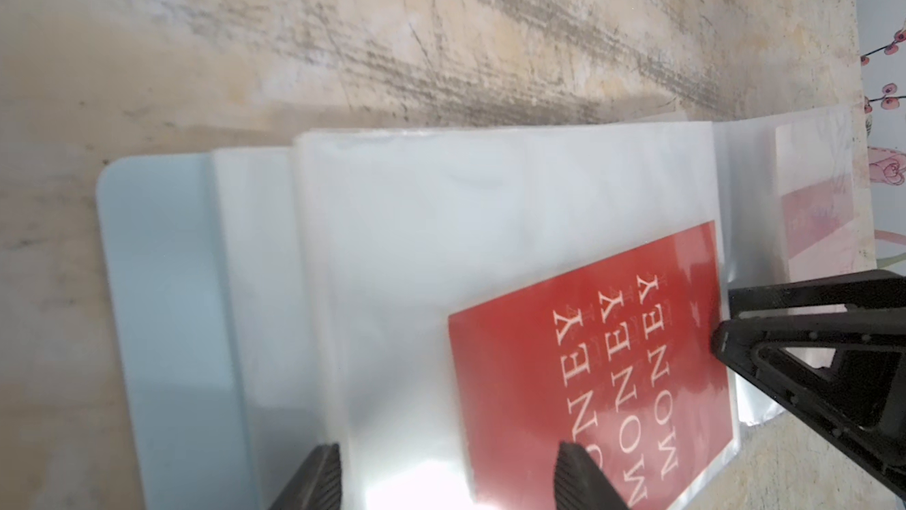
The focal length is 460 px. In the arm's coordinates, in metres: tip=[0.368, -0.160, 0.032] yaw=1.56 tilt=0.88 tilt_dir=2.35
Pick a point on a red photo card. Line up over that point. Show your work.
Red photo card: at (583, 358)
Going straight down, the gripper lands at: (420, 457)
Gap right in the image: about 0.056 m
Gap up in the image: about 0.015 m
Image right, in the arm's axes = (cos(yaw), sin(yaw)) = (cos(1.56), sin(1.56)) = (0.011, 1.000)
Image up, in the arm's axes = (-sin(yaw), cos(yaw)) = (-1.000, 0.011)
Move = gap right * image right + gap up * image up = 0.056 * (0.011, 1.000) + 0.015 * (-1.000, 0.011) = (-0.014, 0.056) m
Target = tip + move = (0.368, -0.160) + (-0.014, 0.056) = (0.354, -0.104) m
Length of the move = sqrt((-0.014)^2 + 0.056^2) = 0.058 m
Already lined up (within 0.02 m)? 0.058 >= 0.02, so no
